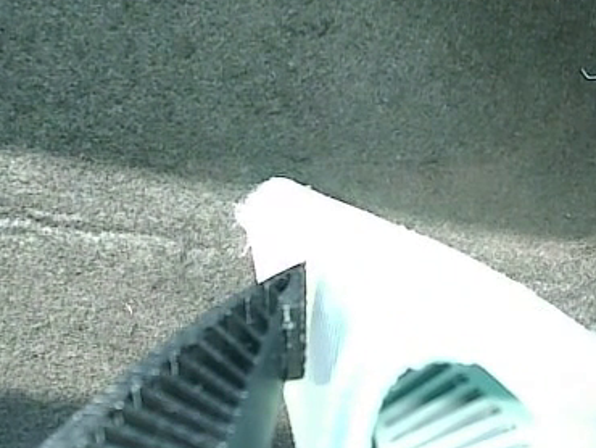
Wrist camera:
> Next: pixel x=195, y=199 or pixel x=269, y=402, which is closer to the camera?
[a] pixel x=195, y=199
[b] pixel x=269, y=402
b
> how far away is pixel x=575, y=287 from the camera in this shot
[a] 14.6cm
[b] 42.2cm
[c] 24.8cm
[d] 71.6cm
c
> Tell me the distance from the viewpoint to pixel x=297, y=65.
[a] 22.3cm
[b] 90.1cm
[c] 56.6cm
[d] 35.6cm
a
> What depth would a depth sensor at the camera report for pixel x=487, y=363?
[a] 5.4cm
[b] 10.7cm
b
